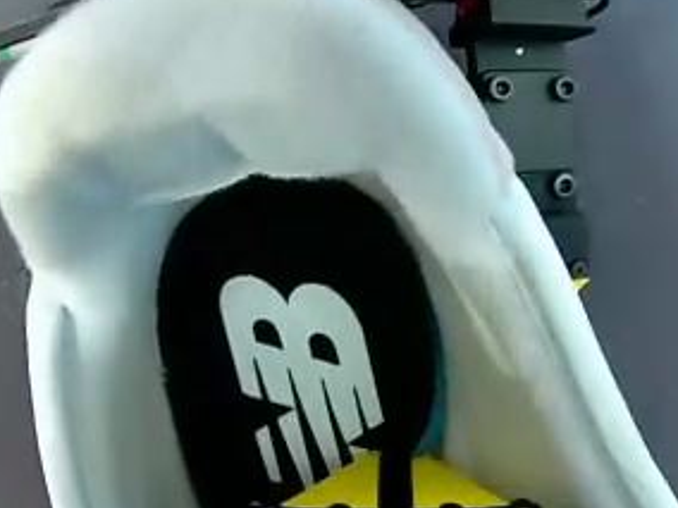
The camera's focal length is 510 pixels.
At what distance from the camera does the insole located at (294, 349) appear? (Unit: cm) 10.4
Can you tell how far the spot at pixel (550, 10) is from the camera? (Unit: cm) 7.9
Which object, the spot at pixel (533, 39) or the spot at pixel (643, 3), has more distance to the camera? spot at pixel (643, 3)
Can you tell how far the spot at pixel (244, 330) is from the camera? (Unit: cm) 10.3
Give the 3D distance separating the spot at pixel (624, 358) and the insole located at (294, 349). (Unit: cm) 10.9
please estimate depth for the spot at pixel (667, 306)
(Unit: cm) 14.6
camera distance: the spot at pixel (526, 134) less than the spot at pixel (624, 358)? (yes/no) Yes
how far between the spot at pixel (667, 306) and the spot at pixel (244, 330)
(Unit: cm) 13.8
